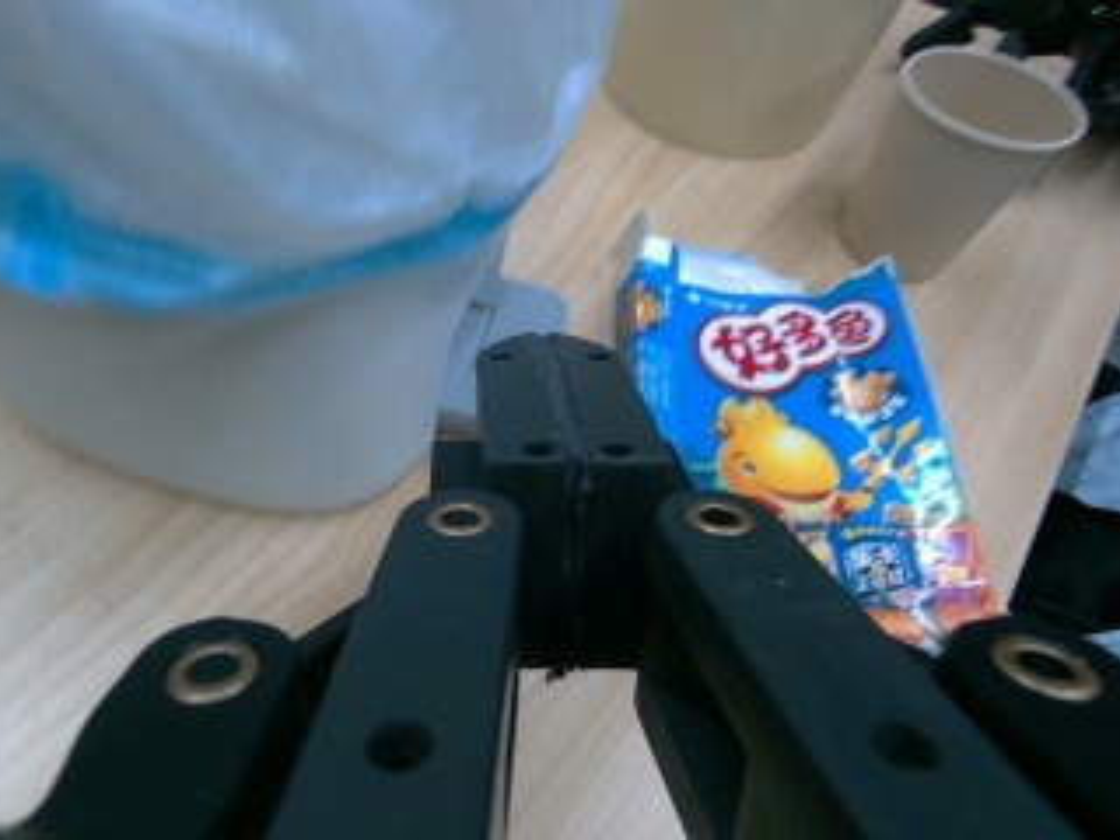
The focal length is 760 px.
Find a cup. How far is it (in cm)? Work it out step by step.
Location: (978, 138)
Opposite edges: (893, 98), (995, 209)
Apparent size = √((995 − 893)² + (209 − 98)²) = 151 px
Actual size ≈ 6.5 cm
Distance = focal length × actual size ÷ apparent size = 760 × 6.5 ÷ 151 = 32.7 cm
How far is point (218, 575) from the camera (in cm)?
25.0
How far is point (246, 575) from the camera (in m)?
0.251
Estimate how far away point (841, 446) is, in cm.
27.3
